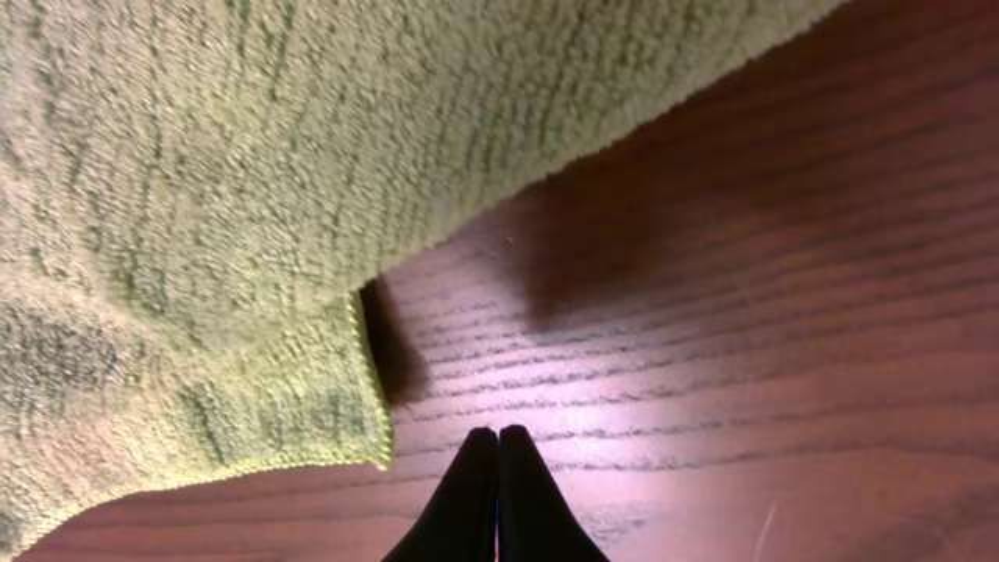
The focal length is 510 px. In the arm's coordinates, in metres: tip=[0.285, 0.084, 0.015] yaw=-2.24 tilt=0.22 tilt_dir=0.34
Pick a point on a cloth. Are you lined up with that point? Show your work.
Cloth: pixel (255, 142)
Spot straight below the gripper: (516, 390)
Error right in the picture ≈ -0.051 m
Error up in the picture ≈ 0.058 m
Picture right, in the arm's axes = (cos(yaw), sin(yaw)) = (cos(-2.24), sin(-2.24)) = (-0.620, -0.784)
Picture up, in the arm's axes = (-sin(yaw), cos(yaw)) = (0.784, -0.620)
Move = error right × picture right + error up × picture up = -0.051 × (-0.620, -0.784) + 0.058 × (0.784, -0.620) = (0.077, 0.004) m
Goal = tip + move = (0.285, 0.084) + (0.077, 0.004) = (0.362, 0.088) m
Length of the move = √(0.077² + 0.004²) = 0.077 m
Lined up (within 0.02 m)? 0.077 ≥ 0.02, so no
